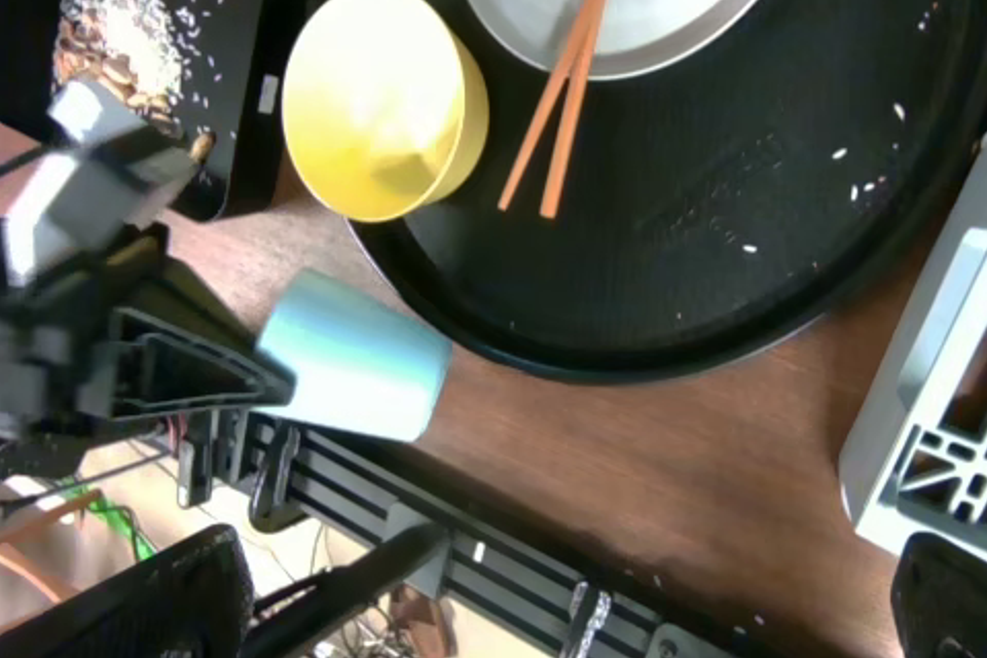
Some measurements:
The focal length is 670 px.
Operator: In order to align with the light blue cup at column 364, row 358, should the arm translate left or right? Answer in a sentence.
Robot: In this image, the light blue cup at column 364, row 358 sits on the gripper's left.
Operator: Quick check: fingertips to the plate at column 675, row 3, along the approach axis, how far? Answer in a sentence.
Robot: The approach-axis offset between the TCP and the plate at column 675, row 3 is 28.4 cm.
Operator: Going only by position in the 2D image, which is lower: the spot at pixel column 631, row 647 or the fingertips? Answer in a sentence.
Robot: The spot at pixel column 631, row 647 is lower in the 2D image.
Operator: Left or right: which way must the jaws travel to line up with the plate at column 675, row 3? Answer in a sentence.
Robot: In this image, the plate at column 675, row 3 sits on the gripper's right.
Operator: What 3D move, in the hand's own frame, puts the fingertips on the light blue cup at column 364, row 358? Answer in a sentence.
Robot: It's 10.2 cm to the left, 8.8 cm down and 22.9 cm forward.
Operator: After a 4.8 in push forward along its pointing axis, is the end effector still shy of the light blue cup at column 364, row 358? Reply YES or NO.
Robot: YES.
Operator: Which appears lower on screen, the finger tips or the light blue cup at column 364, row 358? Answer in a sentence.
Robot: In the picture, the finger tips appear lower than the light blue cup at column 364, row 358.
